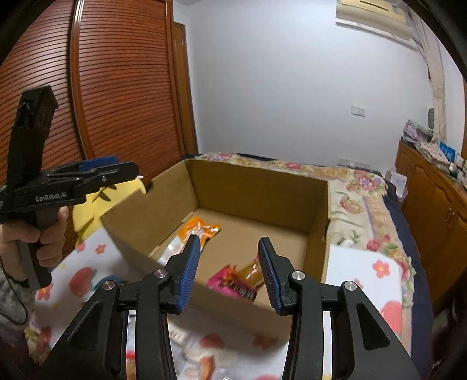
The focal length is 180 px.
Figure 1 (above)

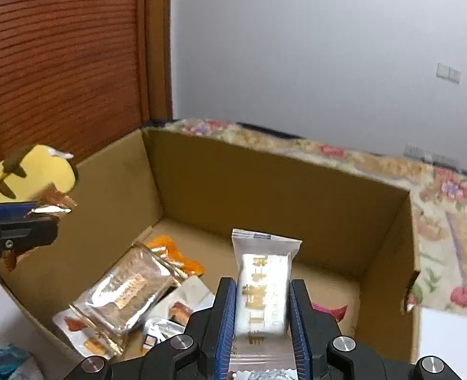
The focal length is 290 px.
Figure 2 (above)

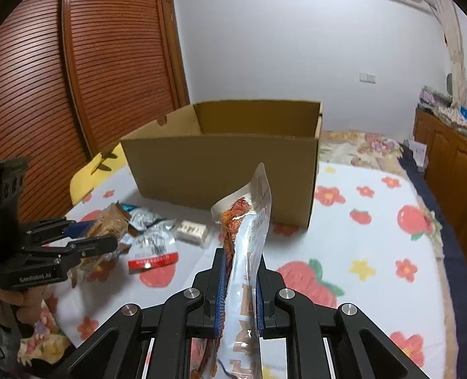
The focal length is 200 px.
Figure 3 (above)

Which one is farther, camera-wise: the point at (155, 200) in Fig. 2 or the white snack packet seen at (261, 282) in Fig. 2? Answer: The point at (155, 200) in Fig. 2 is further.
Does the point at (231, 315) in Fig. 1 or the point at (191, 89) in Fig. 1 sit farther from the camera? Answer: The point at (191, 89) in Fig. 1 is farther.
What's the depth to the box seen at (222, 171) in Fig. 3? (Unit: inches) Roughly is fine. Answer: It's 10 inches away.
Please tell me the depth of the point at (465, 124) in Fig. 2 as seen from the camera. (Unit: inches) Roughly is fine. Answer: Maybe 58 inches.
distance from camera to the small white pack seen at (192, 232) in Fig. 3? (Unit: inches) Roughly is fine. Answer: 10 inches or so.
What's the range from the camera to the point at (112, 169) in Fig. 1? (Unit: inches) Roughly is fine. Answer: Close to 6 inches.
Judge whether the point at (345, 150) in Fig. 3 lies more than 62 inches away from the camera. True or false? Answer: false
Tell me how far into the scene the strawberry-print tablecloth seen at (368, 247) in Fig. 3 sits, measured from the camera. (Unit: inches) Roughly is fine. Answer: Depth: 8 inches.
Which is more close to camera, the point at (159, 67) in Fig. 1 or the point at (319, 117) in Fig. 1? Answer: Closer: the point at (159, 67) in Fig. 1
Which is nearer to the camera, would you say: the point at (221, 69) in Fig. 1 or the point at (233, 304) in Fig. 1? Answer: The point at (233, 304) in Fig. 1 is in front.
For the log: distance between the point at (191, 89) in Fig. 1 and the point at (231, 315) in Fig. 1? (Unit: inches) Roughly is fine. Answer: They're about 93 inches apart.
